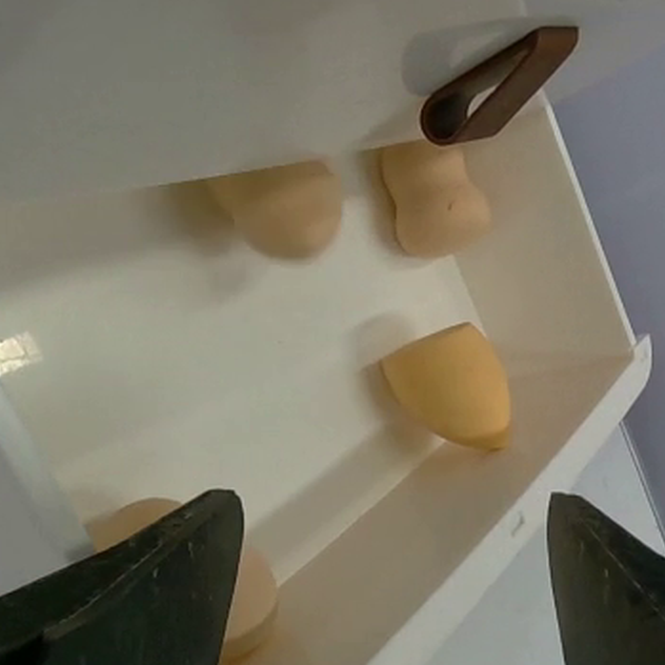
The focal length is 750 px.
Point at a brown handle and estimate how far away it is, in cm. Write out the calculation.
Position in the image: (519, 69)
Endpoints: (426, 137), (577, 43)
Apparent size = √((577 - 426)² + (137 - 43)²) = 178 px
Actual size ≈ 3.9 cm
Distance from the camera = focal length × actual size / apparent size = 750 × 3.9 / 178 = 16.4 cm
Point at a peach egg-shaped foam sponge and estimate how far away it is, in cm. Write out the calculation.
Position in the image: (446, 378)
Endpoints: (424, 337), (485, 449)
Apparent size = √((485 - 424)² + (449 - 337)²) = 128 px
Actual size ≈ 4.6 cm
Distance from the camera = focal length × actual size / apparent size = 750 × 4.6 / 128 = 27.0 cm
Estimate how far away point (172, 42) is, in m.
0.091
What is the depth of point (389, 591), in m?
0.212
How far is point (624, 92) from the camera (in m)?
0.568
